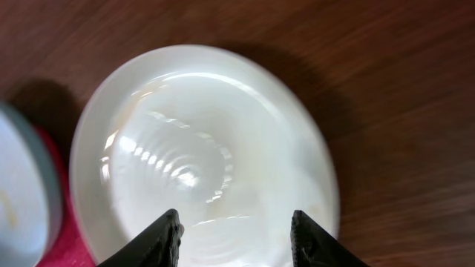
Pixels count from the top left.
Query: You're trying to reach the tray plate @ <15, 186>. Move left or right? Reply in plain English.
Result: left
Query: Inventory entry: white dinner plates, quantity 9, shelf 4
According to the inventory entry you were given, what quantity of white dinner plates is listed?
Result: 9 plates
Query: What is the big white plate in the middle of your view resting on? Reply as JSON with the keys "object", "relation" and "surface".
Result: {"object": "white plate", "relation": "on", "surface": "dark brown wooden surface"}
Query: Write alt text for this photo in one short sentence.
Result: A shiny white plate rests on a dark brown wooden surface in front of a black gripper.
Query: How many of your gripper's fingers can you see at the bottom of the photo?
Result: Two fingers
